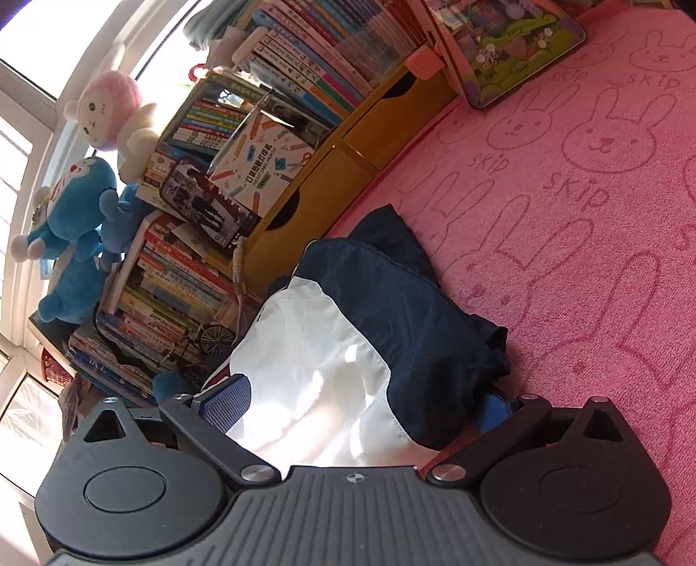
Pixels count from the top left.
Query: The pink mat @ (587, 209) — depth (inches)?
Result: around 5.9in
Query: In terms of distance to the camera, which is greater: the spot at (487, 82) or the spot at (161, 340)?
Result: the spot at (161, 340)
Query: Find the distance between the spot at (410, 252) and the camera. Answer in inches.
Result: around 9.3in
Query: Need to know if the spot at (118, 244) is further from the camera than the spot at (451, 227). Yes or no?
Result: yes
